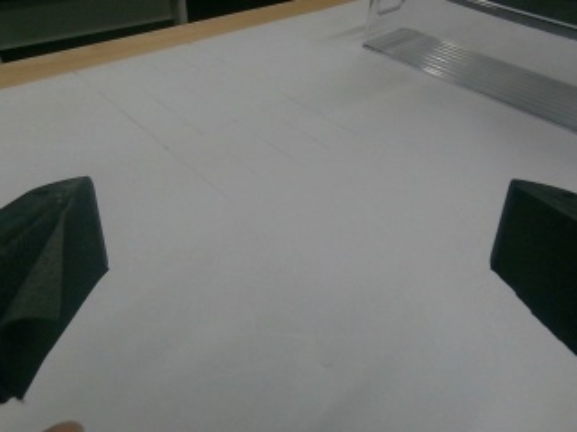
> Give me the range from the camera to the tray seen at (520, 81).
~14.5 inches.
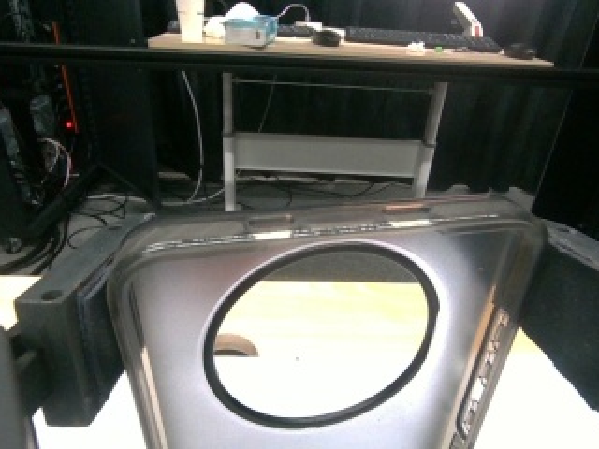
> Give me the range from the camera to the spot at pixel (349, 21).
~59.6 inches.
